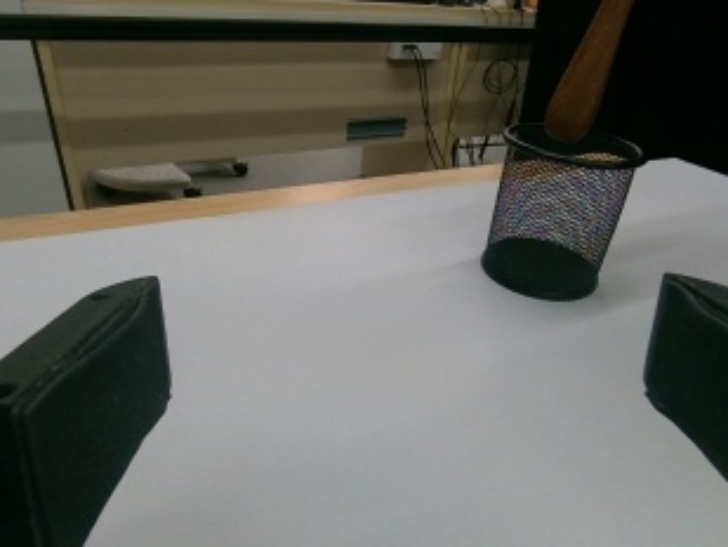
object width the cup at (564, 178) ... 0.07m
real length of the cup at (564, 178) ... 0.11m
